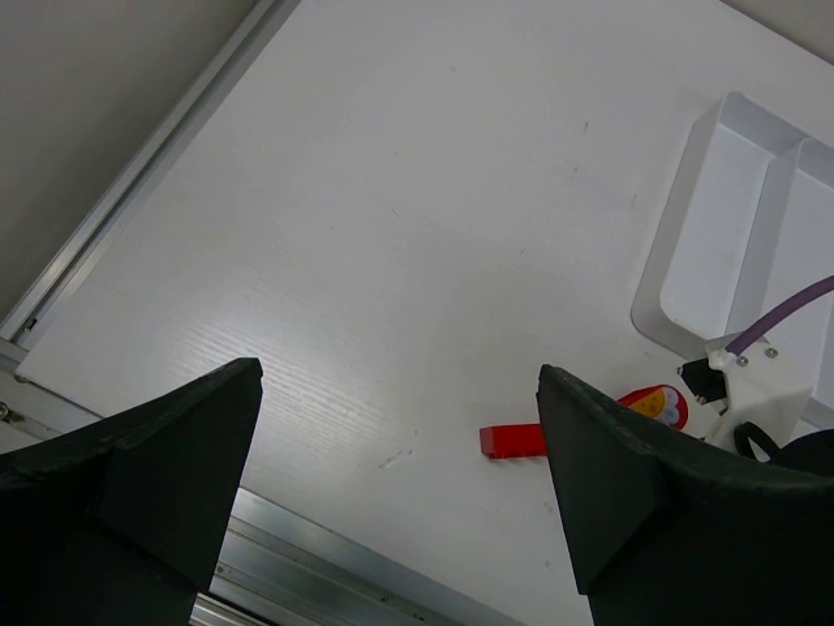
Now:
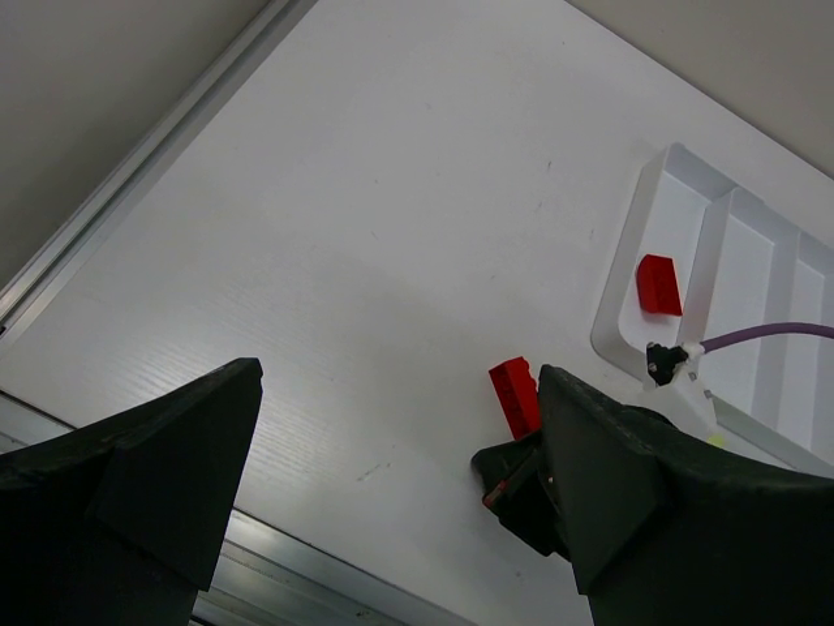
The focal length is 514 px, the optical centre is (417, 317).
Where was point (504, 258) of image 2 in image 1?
[535, 231]
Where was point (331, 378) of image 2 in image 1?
[351, 363]
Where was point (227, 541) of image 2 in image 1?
[244, 530]
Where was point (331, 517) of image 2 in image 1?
[353, 503]
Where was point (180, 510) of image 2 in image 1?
on the gripper
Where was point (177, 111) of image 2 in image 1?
[192, 93]
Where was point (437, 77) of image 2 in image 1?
[461, 36]
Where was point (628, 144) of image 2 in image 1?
[678, 95]
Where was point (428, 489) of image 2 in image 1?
[452, 476]
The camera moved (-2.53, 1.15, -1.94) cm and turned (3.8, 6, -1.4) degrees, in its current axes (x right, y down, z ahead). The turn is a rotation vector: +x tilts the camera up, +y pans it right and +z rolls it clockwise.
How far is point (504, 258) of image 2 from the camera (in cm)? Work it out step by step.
In image 1: (535, 231)
Lens distortion: small
Corrected for the turn = (535, 231) rotated by (-3.8, -6, 1.4) degrees = (480, 269)
Shift in x = 480 - 504 = -24 px
Pixels from centre = 480 - 417 = 63 px
Depth = (focal length * move right - pixels from centre * move ahead) / shift = (514 * (-2.53) - 63 * (-1.94)) / (-24) = (-1300.42 - (-122.22)) / (-24) = -1178.2 / (-24) = 49.1 cm
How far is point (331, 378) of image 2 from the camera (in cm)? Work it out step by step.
In image 1: (351, 363)
Lens distortion: small
Corrected for the turn = (351, 363) rotated by (-3.8, -6, 1.4) degrees = (293, 397)
Shift in x = 293 - 331 = -38 px
Pixels from centre = 293 - 417 = -124 px
Depth = (focal length * move right - pixels from centre * move ahead) / shift = (514 * (-2.53) - (-124) * (-1.94)) / (-38) = (-1300.42 - 240.56) / (-38) = -1540.98 / (-38) = 40.6 cm
